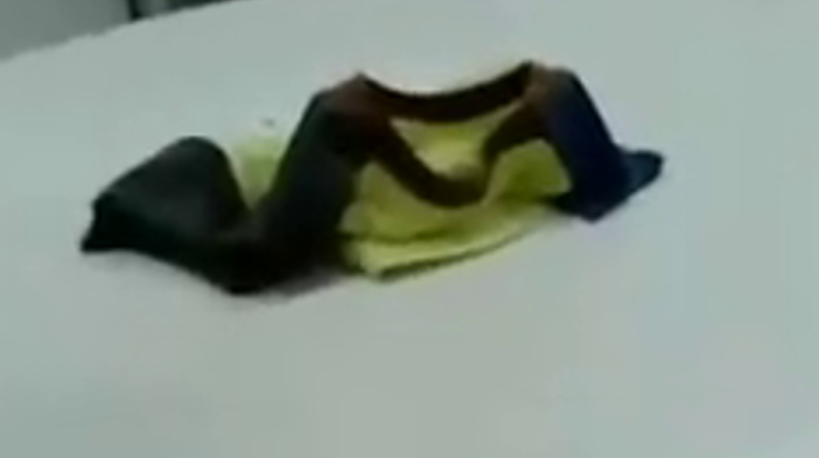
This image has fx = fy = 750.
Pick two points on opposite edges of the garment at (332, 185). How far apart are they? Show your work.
Real size: about 30.9 cm
Edges: (81, 242), (603, 124)
Apparent size = sqrt((603 - 81)^2 + (242 - 124)^2) = 535 px
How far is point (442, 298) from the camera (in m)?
0.351
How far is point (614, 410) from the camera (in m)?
0.273
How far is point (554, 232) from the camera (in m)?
0.396
